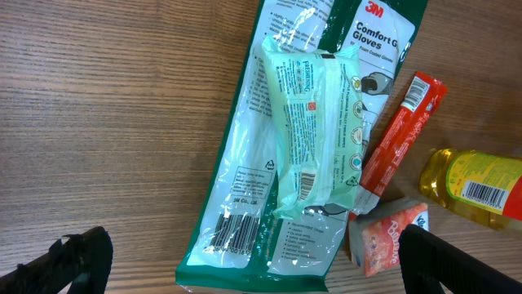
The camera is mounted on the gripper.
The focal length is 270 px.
How much does the wrist need to advance for the fingertips to be even with the pale green wipes packet at x=314, y=131?
0.099 m
In the image from the wrist camera, what shift lines the gripper up on the pale green wipes packet at x=314, y=131?
Right 0.037 m, up 0.001 m
